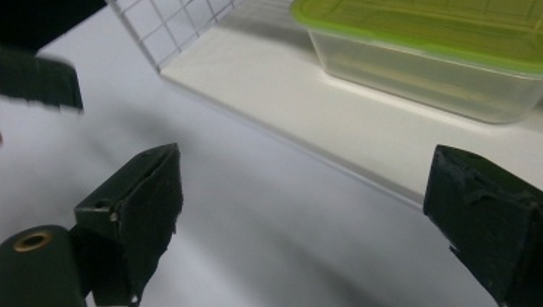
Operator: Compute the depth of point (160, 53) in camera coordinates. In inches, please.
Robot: ~13 in.
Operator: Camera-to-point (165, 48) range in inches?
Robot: ~13 in.
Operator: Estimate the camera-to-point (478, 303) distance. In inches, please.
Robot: ~5 in.
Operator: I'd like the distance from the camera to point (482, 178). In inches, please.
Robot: ~3 in.
